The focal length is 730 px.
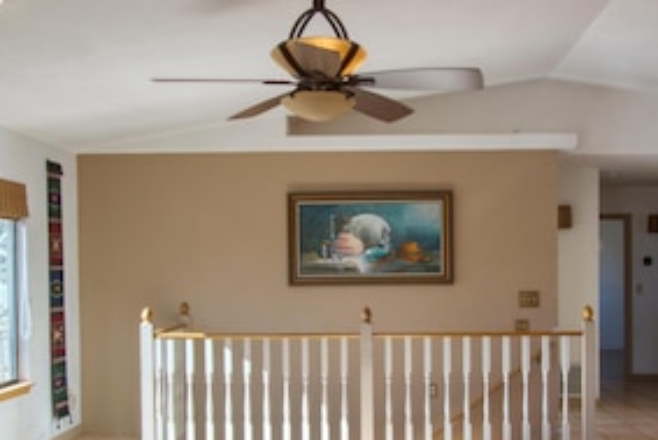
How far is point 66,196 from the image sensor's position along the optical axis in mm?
6422

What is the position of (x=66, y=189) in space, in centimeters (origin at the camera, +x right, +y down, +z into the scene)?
(-220, -23, 643)

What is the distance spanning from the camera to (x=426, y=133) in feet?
21.3

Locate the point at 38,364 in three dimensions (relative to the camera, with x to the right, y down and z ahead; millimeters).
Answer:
(-2226, 1127, 5733)

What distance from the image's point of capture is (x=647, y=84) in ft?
20.8

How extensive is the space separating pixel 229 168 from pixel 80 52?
2.50 m

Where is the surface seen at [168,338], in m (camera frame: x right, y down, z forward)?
(-1.14, 0.86, 5.27)

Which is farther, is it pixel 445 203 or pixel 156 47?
pixel 445 203

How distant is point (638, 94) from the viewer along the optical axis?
6630 mm

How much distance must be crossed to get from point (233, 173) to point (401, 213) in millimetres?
1513

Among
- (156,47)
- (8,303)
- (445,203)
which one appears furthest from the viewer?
(445,203)

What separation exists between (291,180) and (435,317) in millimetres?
1760

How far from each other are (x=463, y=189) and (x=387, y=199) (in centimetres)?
69

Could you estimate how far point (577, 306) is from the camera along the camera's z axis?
24.1 feet

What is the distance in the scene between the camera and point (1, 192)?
524cm

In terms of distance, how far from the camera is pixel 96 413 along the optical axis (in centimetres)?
643

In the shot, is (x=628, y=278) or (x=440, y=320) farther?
(x=628, y=278)

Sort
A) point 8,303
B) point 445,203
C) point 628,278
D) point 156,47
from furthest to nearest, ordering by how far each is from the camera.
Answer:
point 628,278 > point 445,203 > point 8,303 > point 156,47

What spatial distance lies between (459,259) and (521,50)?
1892 millimetres

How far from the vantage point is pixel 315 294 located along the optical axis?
6489mm

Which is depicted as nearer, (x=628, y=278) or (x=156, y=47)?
(x=156, y=47)

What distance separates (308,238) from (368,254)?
1.81 ft

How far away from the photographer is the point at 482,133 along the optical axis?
651cm
